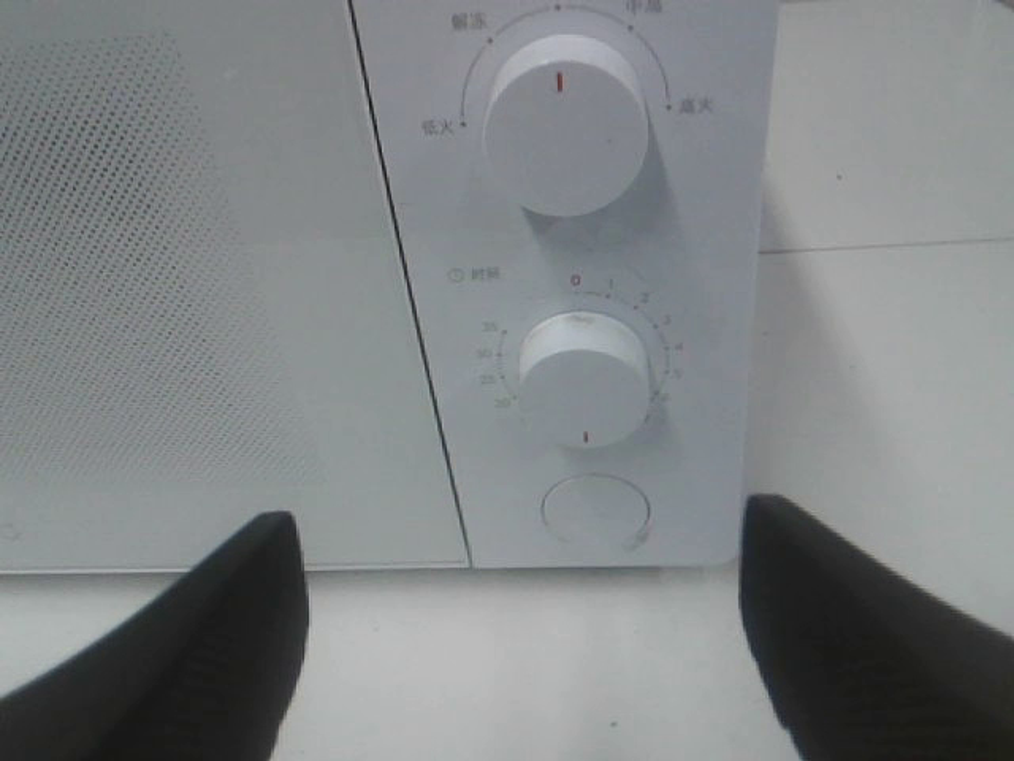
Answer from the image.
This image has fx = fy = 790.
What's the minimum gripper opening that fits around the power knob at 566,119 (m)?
About 0.035 m
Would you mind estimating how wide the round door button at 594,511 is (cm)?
About 3.5 cm
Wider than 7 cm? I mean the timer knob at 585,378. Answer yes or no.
No
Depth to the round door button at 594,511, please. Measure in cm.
About 26.3 cm
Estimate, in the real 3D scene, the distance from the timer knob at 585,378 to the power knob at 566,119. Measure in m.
About 0.070 m
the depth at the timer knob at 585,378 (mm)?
About 211 mm
